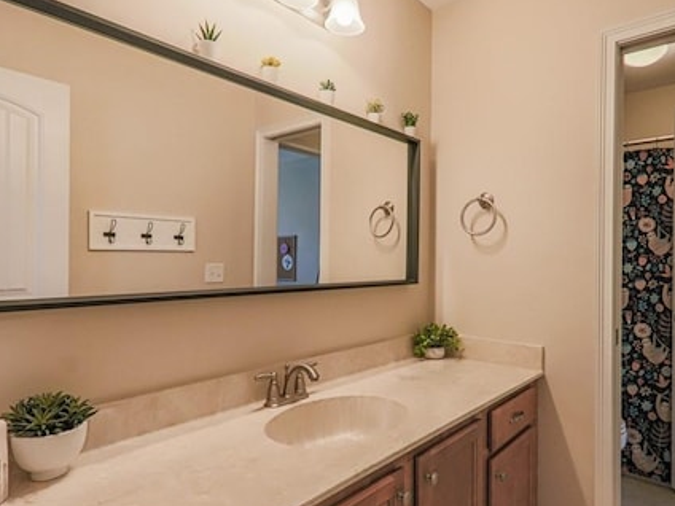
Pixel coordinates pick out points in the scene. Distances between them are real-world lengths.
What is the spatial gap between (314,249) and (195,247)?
0.45 meters

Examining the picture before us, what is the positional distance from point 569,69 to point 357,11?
2.87 feet

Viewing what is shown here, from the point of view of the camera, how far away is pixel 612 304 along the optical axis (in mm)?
1573

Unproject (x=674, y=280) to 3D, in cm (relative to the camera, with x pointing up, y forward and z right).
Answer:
(-15, 221, 183)

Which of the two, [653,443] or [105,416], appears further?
[653,443]

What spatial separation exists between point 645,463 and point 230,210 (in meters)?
2.70

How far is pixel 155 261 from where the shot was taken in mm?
1246

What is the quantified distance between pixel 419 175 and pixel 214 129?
1007 millimetres

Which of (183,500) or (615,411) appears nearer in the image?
(183,500)

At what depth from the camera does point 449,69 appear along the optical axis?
2.11m

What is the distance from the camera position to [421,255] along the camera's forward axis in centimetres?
209

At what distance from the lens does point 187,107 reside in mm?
1305

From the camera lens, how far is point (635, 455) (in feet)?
7.98

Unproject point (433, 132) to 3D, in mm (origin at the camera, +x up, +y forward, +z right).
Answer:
(595, 2156, 485)

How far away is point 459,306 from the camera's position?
205cm

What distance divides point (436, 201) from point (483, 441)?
3.73 feet

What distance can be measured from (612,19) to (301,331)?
1.66 metres

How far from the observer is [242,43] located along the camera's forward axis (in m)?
1.45

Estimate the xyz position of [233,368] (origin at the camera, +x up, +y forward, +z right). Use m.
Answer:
(-0.35, 1.41, -0.31)

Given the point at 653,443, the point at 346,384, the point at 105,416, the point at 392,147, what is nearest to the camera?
the point at 105,416

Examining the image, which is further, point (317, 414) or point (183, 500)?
point (317, 414)

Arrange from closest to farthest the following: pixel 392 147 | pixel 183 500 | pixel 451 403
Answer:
pixel 183 500 < pixel 451 403 < pixel 392 147

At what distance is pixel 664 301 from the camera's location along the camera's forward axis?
2403 millimetres
